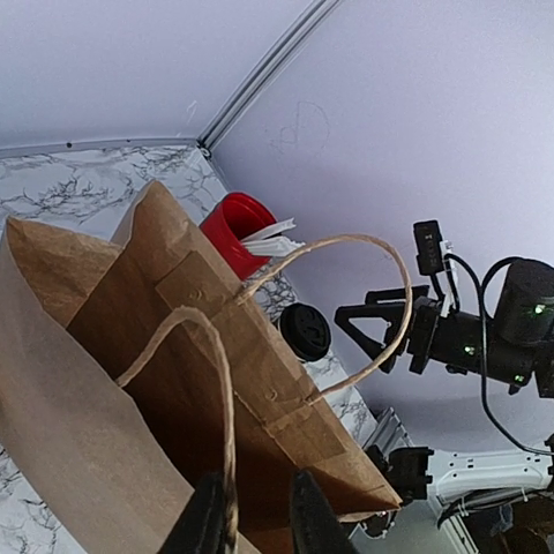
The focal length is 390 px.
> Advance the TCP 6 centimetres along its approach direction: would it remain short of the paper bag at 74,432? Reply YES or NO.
YES
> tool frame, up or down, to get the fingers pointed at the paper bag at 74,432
Down
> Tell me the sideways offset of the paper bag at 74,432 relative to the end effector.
Left: 4.3 inches
